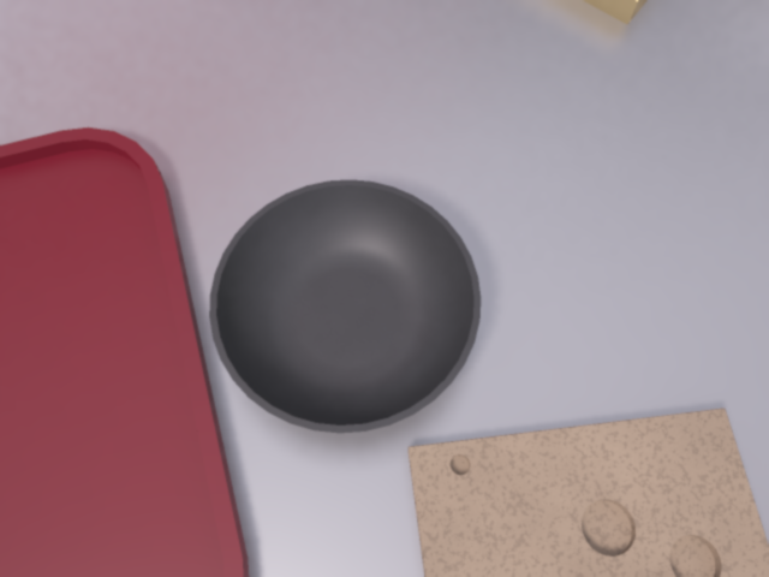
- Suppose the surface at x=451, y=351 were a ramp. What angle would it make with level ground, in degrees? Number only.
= 57
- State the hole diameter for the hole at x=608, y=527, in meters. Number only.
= 0.022
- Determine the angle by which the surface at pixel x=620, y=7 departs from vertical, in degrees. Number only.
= 0
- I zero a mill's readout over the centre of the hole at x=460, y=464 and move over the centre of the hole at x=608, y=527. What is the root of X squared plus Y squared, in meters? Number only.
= 0.063
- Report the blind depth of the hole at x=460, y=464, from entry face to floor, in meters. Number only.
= 0.004
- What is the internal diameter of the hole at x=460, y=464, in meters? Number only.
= 0.008
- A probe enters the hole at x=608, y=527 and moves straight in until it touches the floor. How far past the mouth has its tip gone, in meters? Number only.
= 0.005
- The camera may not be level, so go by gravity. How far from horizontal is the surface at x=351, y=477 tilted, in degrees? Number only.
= 0
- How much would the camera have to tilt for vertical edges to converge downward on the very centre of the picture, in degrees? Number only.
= 22
